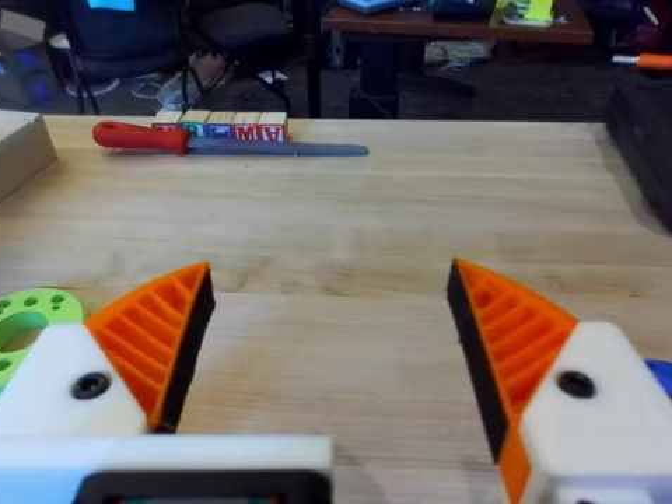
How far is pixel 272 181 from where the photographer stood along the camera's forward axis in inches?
20.80

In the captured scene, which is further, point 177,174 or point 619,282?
point 177,174

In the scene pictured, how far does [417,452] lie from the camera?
0.998 feet

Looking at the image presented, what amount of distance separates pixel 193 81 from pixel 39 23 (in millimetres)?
1019

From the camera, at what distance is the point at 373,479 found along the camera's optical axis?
291 millimetres

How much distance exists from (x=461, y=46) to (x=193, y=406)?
3089mm

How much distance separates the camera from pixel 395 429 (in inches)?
12.41

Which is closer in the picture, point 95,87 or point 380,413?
point 380,413

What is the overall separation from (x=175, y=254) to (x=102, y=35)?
1859 millimetres

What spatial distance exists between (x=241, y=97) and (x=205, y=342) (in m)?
2.474

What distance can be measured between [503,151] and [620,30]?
2756 millimetres

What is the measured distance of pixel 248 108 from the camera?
2533 mm

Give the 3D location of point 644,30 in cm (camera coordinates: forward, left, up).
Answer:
(261.3, -155.8, 112.4)

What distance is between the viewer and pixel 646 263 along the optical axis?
43.3 cm

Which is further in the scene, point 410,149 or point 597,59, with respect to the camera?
point 597,59

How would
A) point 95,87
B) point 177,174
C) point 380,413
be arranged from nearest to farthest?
1. point 380,413
2. point 177,174
3. point 95,87

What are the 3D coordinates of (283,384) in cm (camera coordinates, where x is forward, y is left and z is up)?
(33.9, 3.5, -8.7)

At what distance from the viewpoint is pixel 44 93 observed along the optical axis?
2.771 m

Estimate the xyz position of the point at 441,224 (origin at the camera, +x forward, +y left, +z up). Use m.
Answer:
(0.474, -0.097, 0.025)

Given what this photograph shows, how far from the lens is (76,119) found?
64.0 centimetres

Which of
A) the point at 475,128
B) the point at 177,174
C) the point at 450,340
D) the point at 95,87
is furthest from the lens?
the point at 95,87

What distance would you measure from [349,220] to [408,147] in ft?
0.510

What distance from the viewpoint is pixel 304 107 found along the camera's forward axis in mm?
2588
